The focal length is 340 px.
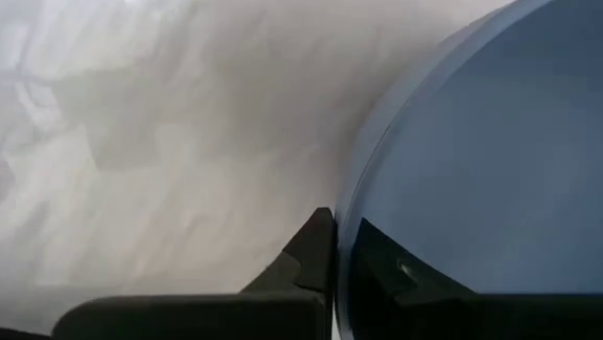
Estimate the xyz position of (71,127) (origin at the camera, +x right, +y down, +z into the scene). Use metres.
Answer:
(-0.084, -0.016, 0.124)

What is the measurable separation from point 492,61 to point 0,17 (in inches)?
6.21

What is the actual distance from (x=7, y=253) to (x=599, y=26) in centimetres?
22.5

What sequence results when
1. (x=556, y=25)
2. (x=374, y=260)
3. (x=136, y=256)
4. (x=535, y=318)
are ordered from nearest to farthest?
(x=535, y=318) → (x=374, y=260) → (x=556, y=25) → (x=136, y=256)

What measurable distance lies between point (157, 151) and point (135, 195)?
0.077 feet

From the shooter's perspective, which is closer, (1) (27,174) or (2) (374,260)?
(2) (374,260)

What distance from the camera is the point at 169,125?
0.426 ft

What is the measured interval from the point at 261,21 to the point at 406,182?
0.256 ft

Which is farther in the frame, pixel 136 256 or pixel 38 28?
pixel 136 256

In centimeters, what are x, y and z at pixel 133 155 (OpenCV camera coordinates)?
(-6.6, -0.6, 13.3)

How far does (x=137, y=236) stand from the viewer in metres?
0.15

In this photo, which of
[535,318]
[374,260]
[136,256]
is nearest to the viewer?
[535,318]

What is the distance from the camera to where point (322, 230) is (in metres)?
0.09

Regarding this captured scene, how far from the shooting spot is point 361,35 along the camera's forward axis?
13.6 centimetres

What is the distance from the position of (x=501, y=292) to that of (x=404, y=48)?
109mm

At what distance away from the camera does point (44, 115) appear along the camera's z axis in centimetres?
12.1

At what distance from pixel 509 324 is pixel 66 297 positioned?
0.17 m

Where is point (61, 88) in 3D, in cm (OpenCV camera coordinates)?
(-8.4, -2.8, 11.8)

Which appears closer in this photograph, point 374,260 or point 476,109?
point 374,260

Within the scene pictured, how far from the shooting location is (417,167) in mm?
119

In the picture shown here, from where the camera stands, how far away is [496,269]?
5.40 inches

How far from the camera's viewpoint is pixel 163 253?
6.12 inches

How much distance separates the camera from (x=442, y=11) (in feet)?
0.47
